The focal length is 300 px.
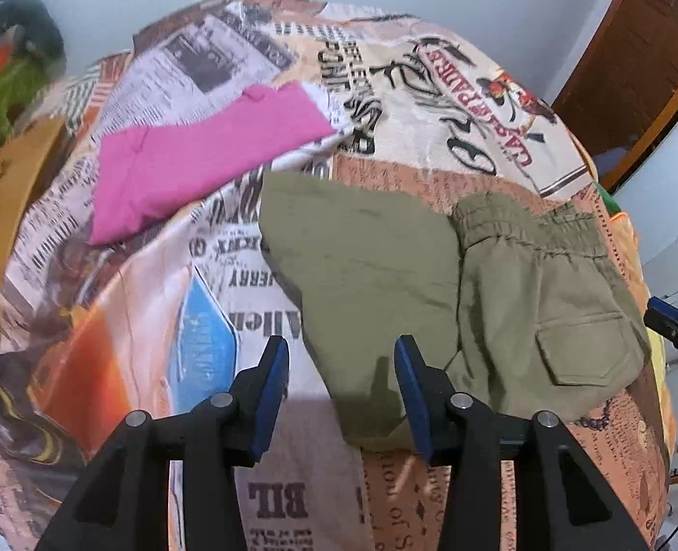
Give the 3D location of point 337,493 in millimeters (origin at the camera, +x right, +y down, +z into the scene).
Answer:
(-1, 102, 112)

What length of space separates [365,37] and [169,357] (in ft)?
1.740

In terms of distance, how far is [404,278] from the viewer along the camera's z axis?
0.568ft

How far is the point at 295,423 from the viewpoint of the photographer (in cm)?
13.3

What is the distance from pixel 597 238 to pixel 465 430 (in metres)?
0.279

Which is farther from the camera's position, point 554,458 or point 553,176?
point 553,176

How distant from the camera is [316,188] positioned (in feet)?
0.629

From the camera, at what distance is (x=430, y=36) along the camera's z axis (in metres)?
0.386

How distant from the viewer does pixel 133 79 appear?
0.302m

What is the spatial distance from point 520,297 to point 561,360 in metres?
0.052

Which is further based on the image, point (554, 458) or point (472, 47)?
point (472, 47)

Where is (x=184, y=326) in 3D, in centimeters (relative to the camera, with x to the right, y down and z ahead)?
(-9.4, 3.2, 16.4)

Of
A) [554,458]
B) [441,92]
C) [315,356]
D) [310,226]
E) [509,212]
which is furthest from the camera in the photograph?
[441,92]

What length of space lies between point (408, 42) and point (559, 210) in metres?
0.376

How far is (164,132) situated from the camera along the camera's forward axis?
0.916 ft

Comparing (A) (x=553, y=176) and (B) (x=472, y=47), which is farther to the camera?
(B) (x=472, y=47)

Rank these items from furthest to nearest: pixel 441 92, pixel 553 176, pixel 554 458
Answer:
pixel 441 92 → pixel 553 176 → pixel 554 458

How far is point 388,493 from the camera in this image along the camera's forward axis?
113mm

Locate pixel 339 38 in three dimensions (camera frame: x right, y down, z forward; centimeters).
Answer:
(-0.1, -39.3, 38.1)

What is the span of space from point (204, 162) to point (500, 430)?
0.274 meters

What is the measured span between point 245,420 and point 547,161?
46.3 centimetres

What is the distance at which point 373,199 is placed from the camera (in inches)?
8.15

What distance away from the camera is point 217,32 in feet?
1.098
